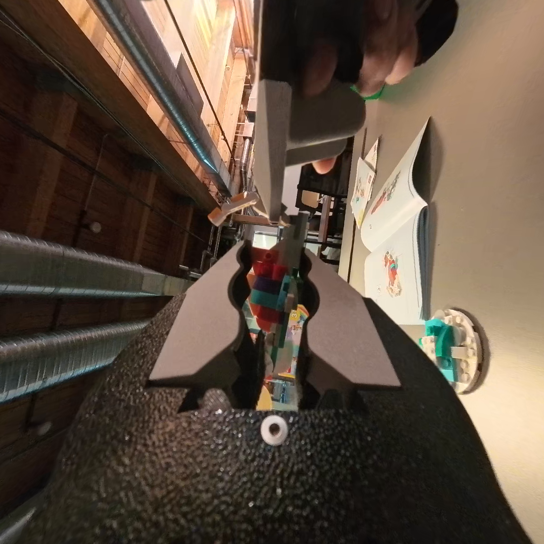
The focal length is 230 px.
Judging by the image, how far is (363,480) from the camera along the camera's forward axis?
4.3cm

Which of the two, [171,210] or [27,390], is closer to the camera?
[27,390]

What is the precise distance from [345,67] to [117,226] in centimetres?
378.2

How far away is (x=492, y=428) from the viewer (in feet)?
0.46

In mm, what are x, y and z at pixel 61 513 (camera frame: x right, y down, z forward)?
(-38, 44, 41)

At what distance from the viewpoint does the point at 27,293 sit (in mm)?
1715

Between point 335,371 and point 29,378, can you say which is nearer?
point 335,371

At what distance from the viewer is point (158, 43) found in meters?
2.29

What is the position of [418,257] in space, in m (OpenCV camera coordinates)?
(0.153, -0.015, 0.238)

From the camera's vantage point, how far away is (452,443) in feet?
0.17

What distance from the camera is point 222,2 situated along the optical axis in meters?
4.84

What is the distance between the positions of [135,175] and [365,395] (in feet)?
13.26

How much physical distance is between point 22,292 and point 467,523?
2505 millimetres

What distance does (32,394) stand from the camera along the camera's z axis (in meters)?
2.33

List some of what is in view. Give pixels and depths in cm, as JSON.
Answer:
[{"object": "round white plate", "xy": [462, 350], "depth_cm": 16.3}, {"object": "loose leaflet", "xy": [363, 185], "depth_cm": 54.5}, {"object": "open booklet", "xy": [394, 223], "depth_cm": 31.6}]

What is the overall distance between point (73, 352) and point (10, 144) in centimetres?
186.0

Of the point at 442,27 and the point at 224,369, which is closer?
the point at 224,369

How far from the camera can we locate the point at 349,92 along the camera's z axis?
4.76 inches
